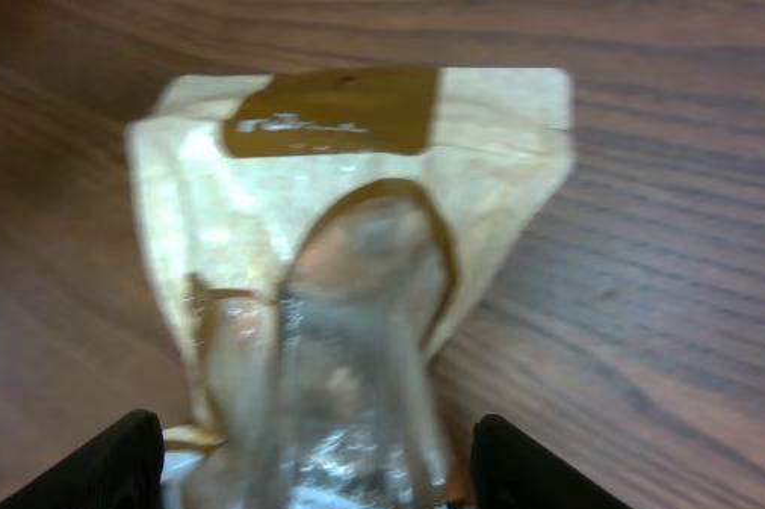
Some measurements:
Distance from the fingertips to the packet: 8 centimetres.
